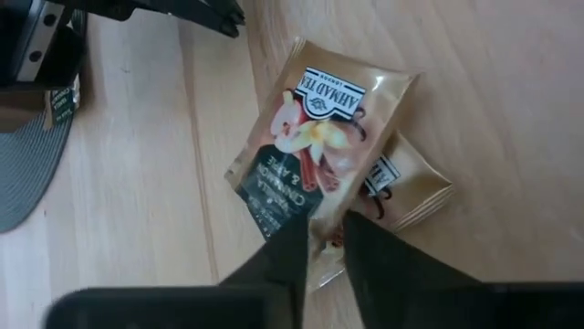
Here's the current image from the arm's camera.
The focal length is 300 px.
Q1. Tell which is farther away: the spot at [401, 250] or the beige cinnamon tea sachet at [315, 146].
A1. the beige cinnamon tea sachet at [315, 146]

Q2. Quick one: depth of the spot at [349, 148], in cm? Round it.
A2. 11 cm

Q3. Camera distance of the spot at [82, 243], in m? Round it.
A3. 0.23 m

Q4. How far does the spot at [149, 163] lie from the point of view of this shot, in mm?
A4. 185 mm

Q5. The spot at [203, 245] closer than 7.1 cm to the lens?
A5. no

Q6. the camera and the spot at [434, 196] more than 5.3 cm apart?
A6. yes

